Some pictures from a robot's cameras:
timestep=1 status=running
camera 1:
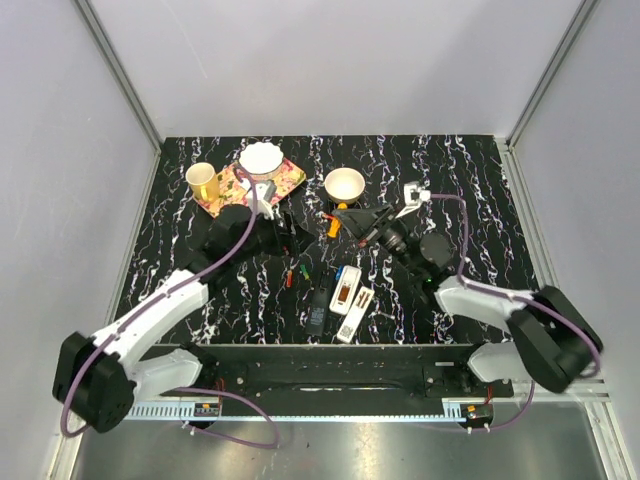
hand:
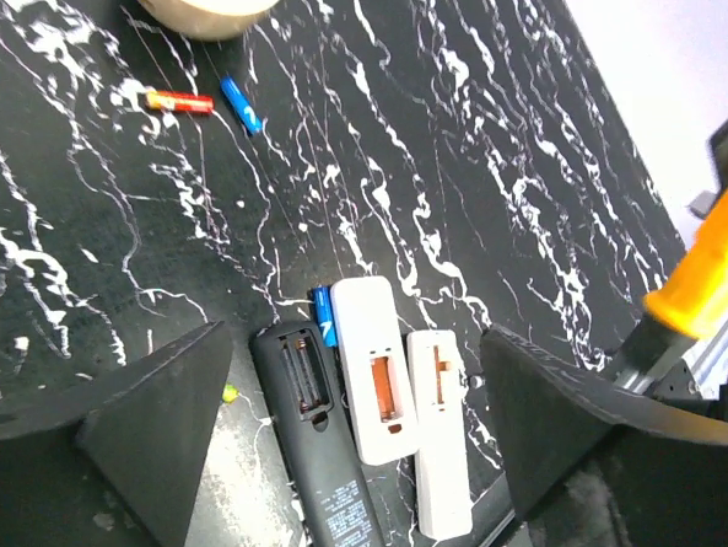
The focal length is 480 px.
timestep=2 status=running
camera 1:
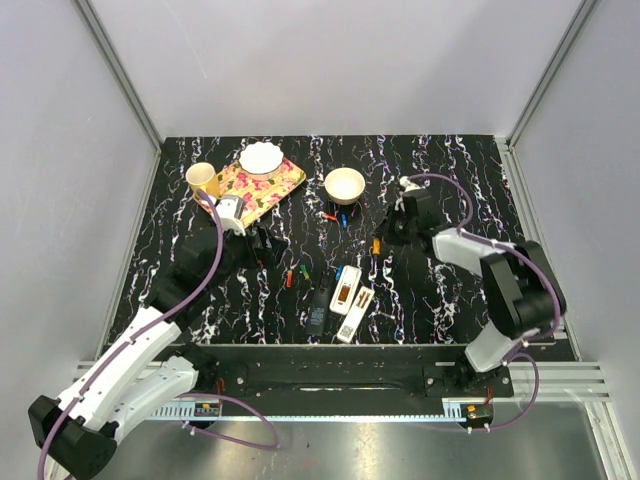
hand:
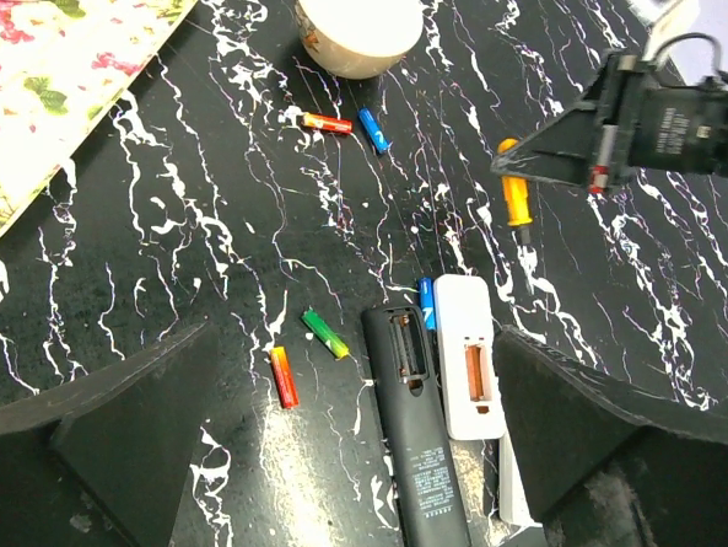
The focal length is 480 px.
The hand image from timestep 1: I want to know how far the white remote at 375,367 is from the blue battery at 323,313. 2.1in
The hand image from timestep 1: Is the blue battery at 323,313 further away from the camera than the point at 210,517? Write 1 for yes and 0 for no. 1
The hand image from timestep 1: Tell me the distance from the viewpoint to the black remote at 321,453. 12.2in
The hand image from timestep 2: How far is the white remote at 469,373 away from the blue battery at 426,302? 2.6in
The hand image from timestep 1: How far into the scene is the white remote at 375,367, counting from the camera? 13.6in
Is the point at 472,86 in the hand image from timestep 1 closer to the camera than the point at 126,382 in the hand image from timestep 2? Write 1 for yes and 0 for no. 0
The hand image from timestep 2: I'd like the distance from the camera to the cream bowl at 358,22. 16.1in
